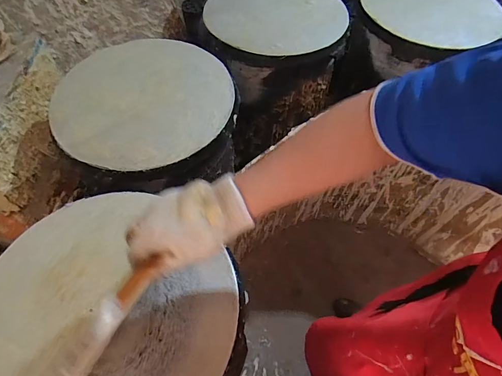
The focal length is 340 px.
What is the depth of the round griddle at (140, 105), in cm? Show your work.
Opposite edges: (49, 105), (233, 105)
Real size ≈ 39.7 cm
Size in the image = 233 - 49 = 184 px
Distance = focal length * real size / size in the image = 340 * 39.7 / 184 = 73.4 cm
